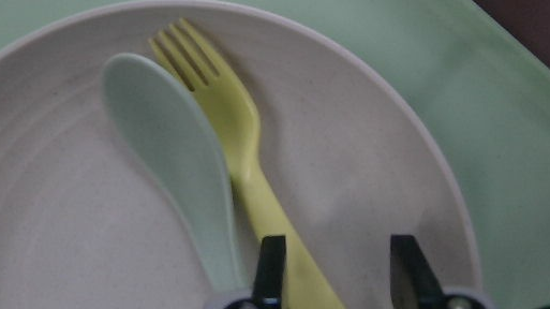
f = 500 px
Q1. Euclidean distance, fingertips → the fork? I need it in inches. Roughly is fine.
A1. The fork sits 4 in from the gripper's fingertips.

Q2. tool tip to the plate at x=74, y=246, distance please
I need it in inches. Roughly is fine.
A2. Measured at the fingertips, my distance to the plate is 4 in.

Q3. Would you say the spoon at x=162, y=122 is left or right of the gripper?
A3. The side of the gripper that the spoon is on is the left.

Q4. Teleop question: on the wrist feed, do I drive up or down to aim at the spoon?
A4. To aim directly at the spoon, the end effector must shift, in its own camera frame, up.

